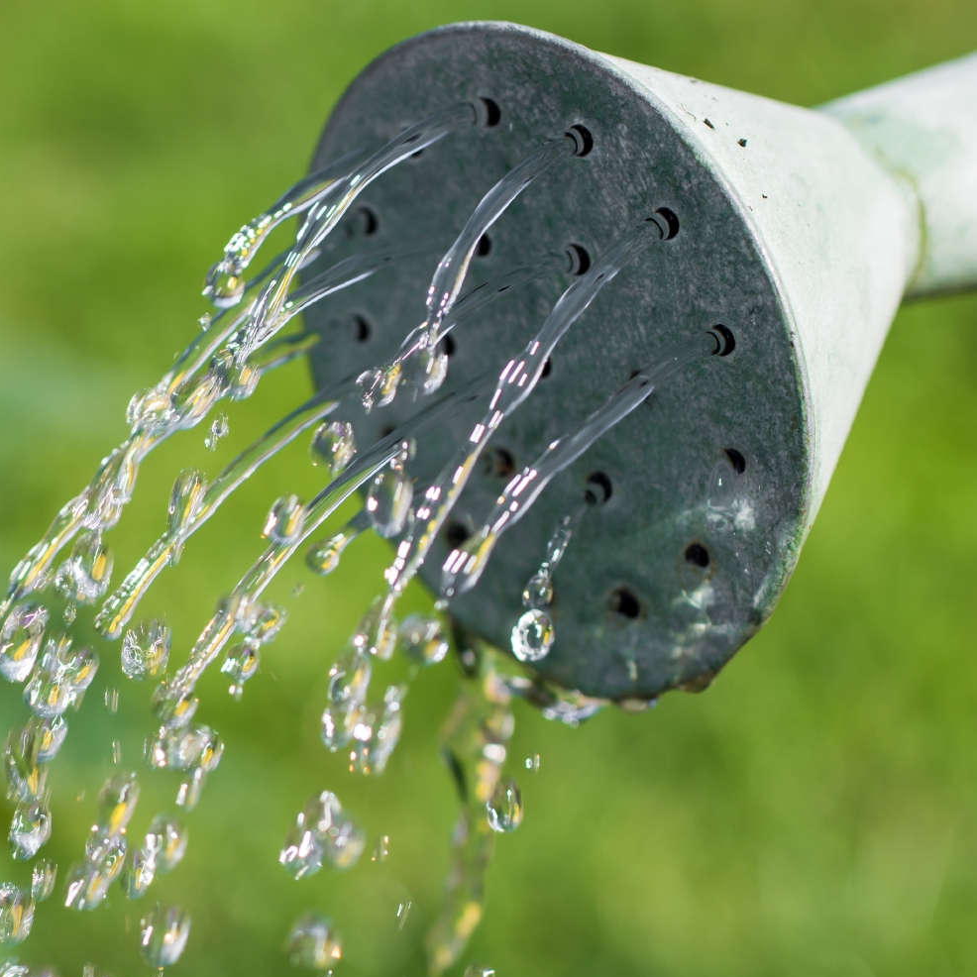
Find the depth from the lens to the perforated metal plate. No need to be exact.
approx. 38cm

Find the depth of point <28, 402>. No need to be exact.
approx. 68cm

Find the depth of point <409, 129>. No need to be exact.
approx. 38cm

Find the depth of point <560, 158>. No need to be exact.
approx. 37cm

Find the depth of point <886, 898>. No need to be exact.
approx. 66cm

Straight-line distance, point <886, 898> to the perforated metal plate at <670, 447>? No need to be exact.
approx. 31cm

